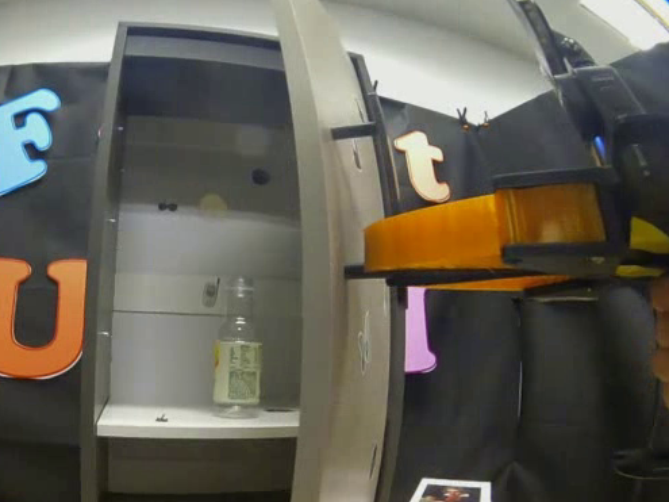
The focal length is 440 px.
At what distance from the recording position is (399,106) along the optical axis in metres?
1.320

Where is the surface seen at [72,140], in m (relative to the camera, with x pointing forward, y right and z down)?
(0.872, -0.586, -0.333)

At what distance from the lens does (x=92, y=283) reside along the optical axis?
390mm

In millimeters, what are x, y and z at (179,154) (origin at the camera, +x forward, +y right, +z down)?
(752, -271, -210)

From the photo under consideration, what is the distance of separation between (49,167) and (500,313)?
131.7cm

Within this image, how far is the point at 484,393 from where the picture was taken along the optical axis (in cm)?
119.8

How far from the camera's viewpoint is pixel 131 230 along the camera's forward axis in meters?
0.673

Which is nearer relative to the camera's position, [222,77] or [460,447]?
[222,77]

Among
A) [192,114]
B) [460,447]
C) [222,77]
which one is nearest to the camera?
[222,77]

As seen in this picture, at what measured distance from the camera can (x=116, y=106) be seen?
0.457m

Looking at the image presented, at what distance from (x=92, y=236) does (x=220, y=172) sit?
0.404 metres

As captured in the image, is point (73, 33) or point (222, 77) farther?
point (73, 33)

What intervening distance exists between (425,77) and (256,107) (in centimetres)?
109.6

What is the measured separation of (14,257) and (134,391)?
17.97 inches

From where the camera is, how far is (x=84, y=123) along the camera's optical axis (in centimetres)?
89.4

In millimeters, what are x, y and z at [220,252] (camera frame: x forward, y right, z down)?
(732, -195, 1)

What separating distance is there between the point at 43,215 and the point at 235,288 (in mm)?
569

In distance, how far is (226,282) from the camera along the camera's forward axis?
72.1 cm

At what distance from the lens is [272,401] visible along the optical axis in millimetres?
678

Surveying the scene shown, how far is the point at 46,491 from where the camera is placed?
1.980 feet

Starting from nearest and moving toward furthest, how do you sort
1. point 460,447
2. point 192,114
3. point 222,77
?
point 222,77
point 192,114
point 460,447

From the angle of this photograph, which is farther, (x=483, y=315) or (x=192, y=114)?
(x=483, y=315)

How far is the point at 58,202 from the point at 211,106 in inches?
17.10
